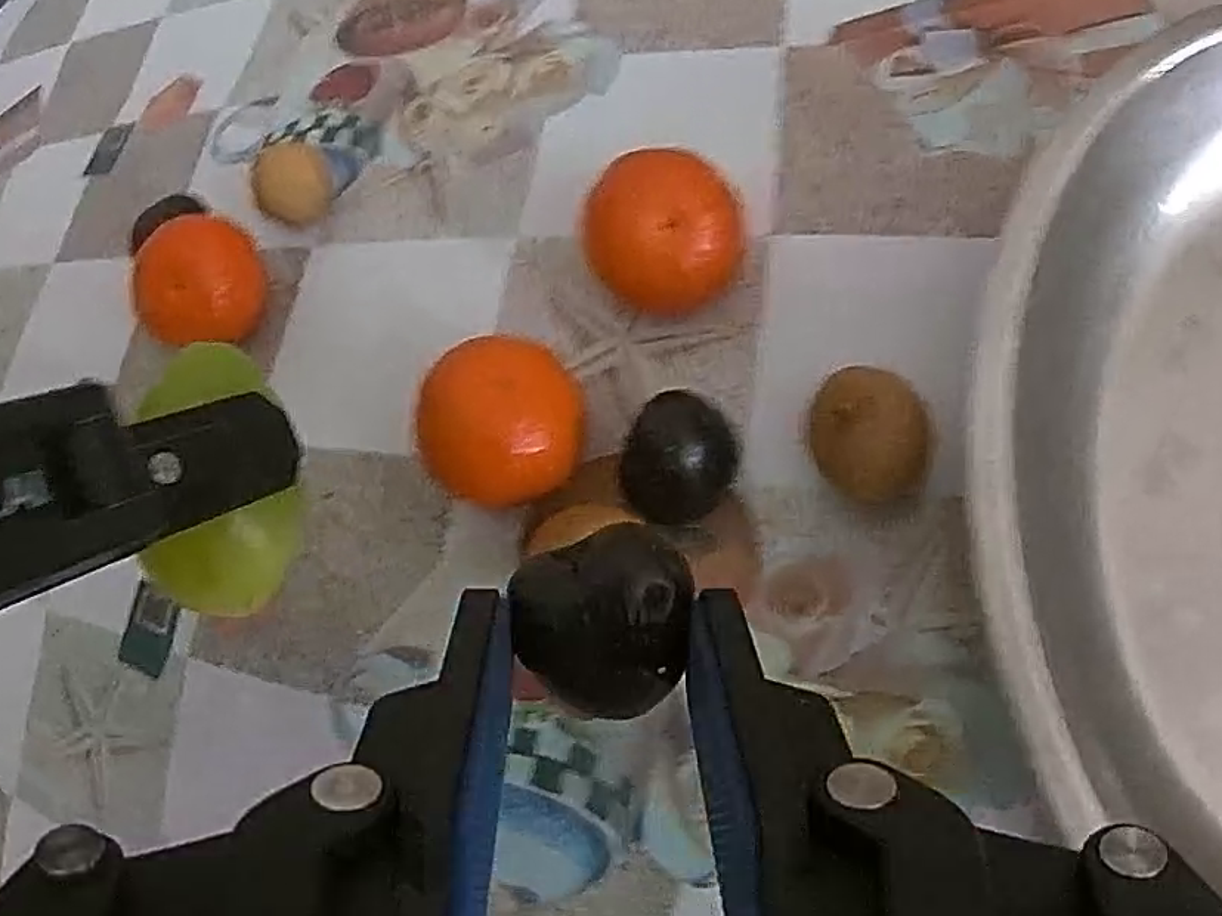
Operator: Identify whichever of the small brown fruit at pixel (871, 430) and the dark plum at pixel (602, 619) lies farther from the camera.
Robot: The small brown fruit
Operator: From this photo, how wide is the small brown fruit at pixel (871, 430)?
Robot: 2.5 cm
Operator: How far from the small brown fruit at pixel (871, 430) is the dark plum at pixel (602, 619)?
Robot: 6.9 cm
